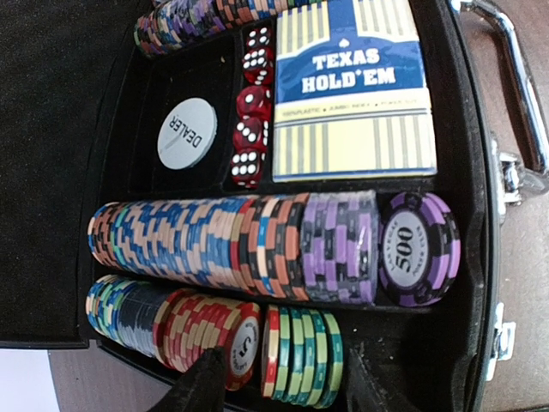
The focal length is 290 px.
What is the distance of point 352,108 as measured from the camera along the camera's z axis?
0.348 feet

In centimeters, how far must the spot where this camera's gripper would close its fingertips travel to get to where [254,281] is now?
3.1

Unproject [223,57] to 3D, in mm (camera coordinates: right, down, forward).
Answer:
(-38, -101, 165)

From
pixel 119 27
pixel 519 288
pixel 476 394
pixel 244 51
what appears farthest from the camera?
pixel 119 27

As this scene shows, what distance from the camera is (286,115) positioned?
117mm

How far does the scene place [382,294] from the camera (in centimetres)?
10.3

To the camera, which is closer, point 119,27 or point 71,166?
point 71,166

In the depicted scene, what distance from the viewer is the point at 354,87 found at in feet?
0.349

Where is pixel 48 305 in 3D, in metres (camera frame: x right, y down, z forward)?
(-0.147, 0.057, 0.134)

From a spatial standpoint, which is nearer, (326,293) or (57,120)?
(326,293)

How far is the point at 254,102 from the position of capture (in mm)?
132

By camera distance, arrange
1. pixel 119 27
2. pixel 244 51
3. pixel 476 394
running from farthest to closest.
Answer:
pixel 119 27 → pixel 244 51 → pixel 476 394

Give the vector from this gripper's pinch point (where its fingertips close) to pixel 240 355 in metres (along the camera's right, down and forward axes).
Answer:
(-0.017, 0.003, 0.009)

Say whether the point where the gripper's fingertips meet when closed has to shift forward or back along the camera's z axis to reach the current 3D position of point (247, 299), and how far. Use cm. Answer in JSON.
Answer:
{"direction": "forward", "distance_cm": 2.6}

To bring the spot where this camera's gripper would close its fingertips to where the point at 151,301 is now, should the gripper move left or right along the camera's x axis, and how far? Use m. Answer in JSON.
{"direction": "left", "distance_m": 0.062}

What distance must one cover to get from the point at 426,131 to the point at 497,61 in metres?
0.075

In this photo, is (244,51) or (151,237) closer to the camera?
(151,237)

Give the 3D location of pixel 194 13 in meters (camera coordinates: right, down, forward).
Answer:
(-0.052, -0.118, 0.137)

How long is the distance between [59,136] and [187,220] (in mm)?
127

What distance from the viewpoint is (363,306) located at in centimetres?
9.8

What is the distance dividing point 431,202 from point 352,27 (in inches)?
3.33

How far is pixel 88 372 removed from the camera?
201mm

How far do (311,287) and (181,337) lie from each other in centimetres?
5.9

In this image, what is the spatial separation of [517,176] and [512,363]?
0.082 m

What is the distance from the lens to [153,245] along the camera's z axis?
11.5 cm

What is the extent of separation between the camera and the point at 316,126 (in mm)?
112

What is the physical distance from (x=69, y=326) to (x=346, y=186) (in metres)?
0.184
